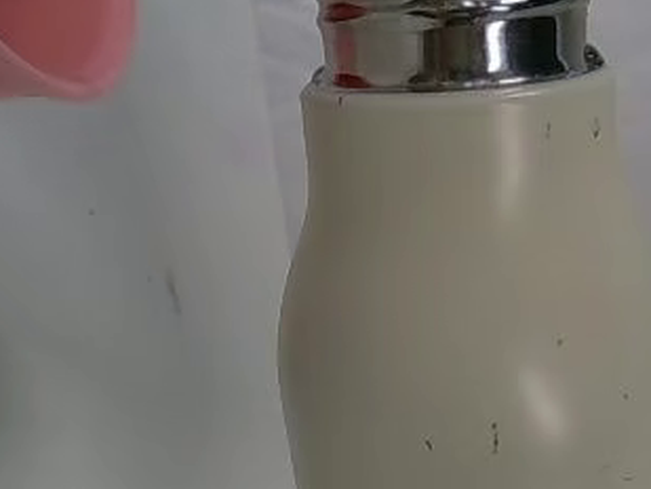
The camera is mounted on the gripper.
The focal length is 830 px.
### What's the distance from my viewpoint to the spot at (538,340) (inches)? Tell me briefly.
Looks like 4.6 in.

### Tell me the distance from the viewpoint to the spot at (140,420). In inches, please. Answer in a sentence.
The spot at (140,420) sits about 12.0 in away.

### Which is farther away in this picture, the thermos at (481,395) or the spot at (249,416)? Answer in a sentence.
My answer is the spot at (249,416).

